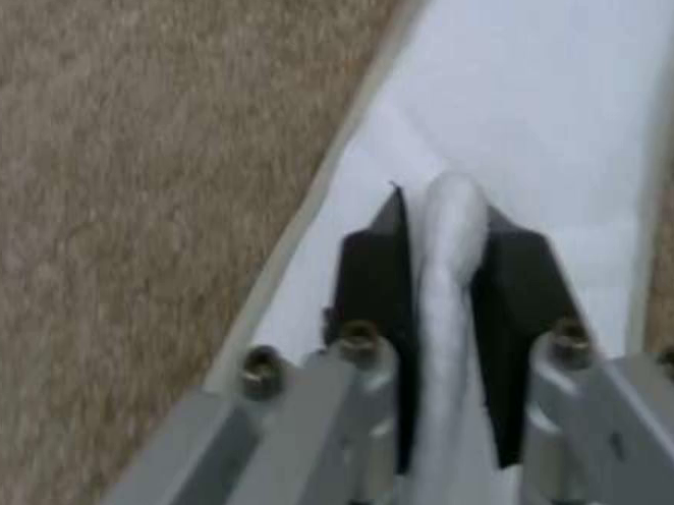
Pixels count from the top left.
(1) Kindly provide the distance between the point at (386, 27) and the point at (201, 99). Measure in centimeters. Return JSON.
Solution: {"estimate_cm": 6.0}
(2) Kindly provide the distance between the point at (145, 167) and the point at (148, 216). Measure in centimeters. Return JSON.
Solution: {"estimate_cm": 1.1}
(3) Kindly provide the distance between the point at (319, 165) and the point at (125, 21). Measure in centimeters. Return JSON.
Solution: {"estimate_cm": 6.7}
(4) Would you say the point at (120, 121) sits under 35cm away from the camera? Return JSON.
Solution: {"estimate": true}
